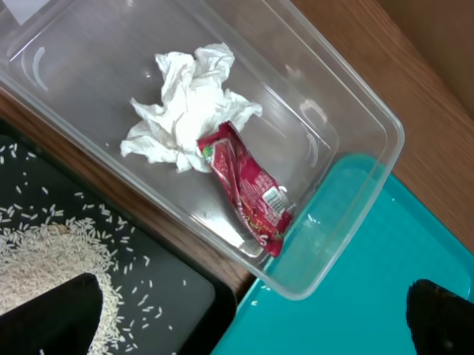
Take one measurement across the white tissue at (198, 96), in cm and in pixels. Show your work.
True span ≈ 12.5 cm
Opposite edges: (178, 170), (214, 44)
Apparent span = sqrt((214 - 178)^2 + (170 - 44)^2) = 131 px
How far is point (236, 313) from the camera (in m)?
0.325
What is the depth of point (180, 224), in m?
0.317
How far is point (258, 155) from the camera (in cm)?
34.7
